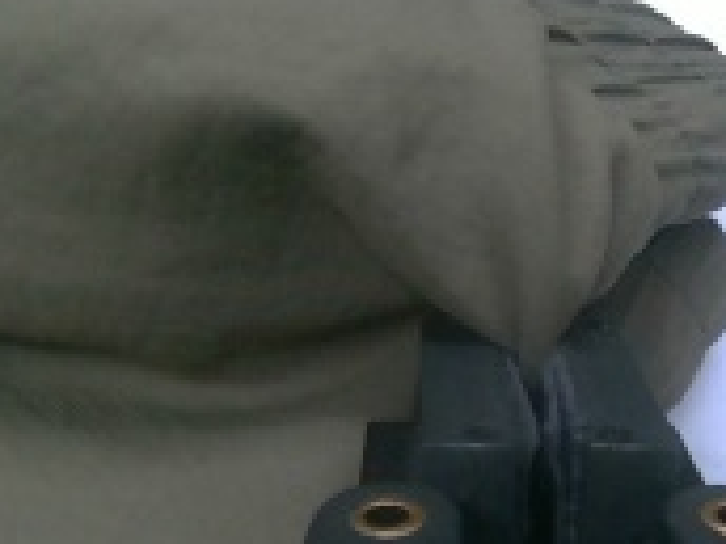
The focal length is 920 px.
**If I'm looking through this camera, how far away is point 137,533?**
Its depth is about 11.9 cm.

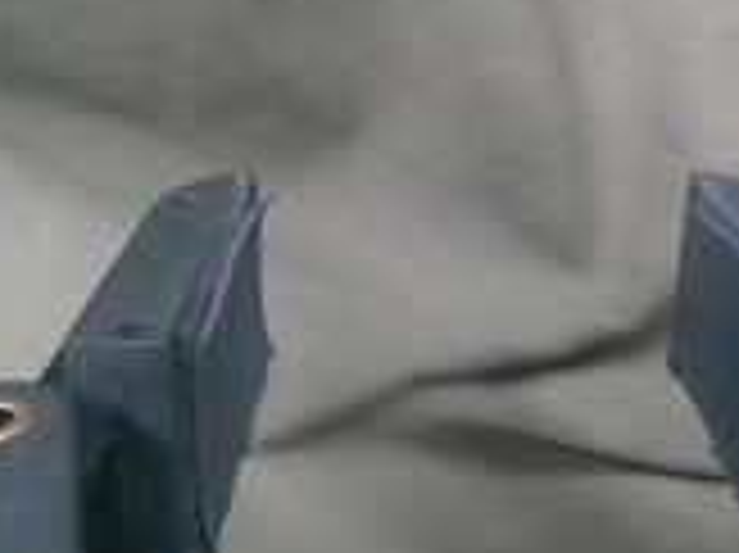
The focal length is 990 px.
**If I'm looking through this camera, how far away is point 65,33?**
Its depth is about 21.0 cm.

